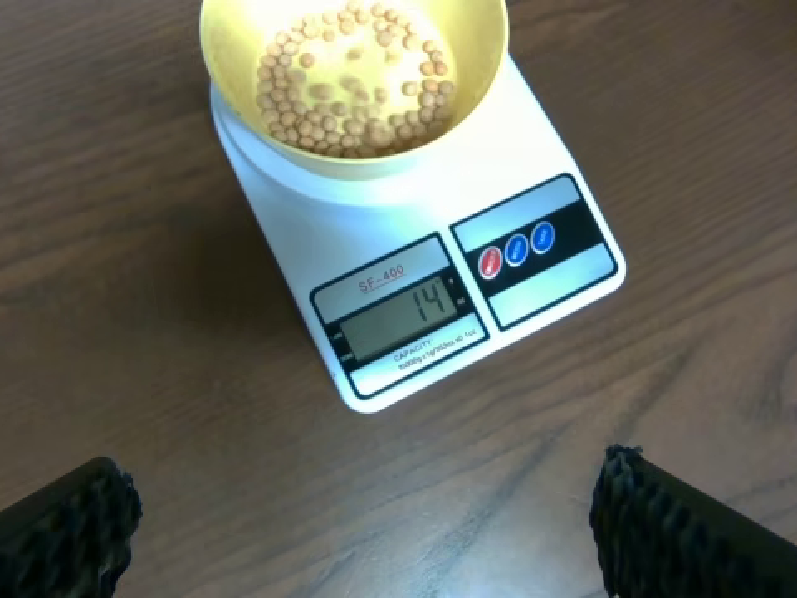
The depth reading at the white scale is 25.2 cm.
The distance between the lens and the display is 24.9 cm.
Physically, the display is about 5.1 cm in length.
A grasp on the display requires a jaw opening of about 1.9 cm.
